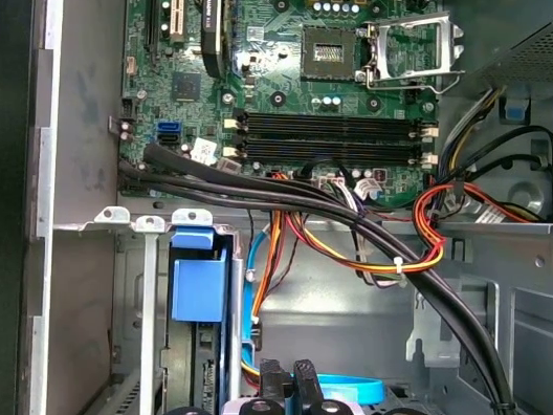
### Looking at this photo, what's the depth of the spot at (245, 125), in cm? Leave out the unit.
31.2

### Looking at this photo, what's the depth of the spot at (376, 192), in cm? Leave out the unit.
31.5

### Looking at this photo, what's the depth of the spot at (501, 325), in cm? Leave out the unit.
23.6

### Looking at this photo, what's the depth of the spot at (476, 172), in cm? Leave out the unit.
33.2

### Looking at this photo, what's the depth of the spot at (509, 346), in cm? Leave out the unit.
22.7

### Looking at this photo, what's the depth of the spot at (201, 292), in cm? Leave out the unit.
17.5

